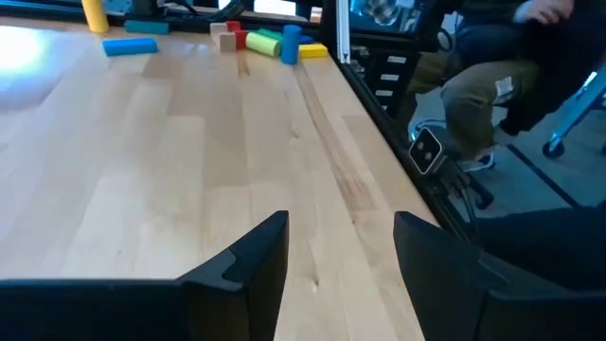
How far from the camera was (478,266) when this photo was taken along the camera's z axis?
0.215 ft

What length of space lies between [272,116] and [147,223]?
213mm

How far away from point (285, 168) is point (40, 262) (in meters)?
0.218

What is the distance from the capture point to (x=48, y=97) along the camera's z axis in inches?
14.40

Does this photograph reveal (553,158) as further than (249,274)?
Yes

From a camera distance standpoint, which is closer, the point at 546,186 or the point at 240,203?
the point at 240,203

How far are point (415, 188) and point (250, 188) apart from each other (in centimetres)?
18.2

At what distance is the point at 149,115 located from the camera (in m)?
0.369

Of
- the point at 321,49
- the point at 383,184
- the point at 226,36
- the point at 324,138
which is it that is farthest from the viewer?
the point at 321,49

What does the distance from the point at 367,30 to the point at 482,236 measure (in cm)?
54.8

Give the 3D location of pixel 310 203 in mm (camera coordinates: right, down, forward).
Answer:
(4, 29, 303)

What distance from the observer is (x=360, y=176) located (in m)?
0.344

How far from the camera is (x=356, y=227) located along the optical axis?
0.288 meters

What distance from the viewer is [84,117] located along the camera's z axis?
34.7 centimetres

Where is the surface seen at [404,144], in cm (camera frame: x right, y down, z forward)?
(12.7, -3.8, 39.4)

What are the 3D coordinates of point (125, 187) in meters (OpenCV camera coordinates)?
(-0.167, 0.012, 0.281)

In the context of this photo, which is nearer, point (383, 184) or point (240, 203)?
point (240, 203)

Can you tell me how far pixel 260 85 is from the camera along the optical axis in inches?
18.45

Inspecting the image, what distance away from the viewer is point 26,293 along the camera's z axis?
3.6cm

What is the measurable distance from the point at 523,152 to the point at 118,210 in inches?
90.69

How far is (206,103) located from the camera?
407 mm

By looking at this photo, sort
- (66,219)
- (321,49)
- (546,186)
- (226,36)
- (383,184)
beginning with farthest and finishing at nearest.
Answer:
(546,186), (321,49), (226,36), (383,184), (66,219)
